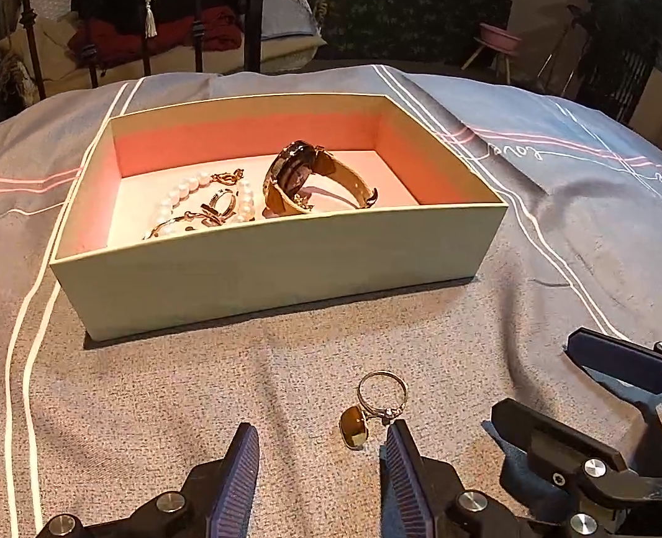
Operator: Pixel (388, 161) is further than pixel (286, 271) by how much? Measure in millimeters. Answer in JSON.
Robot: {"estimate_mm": 124}
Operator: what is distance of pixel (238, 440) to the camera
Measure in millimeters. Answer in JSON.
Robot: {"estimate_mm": 99}
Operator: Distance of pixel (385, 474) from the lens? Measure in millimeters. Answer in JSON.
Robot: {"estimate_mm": 116}
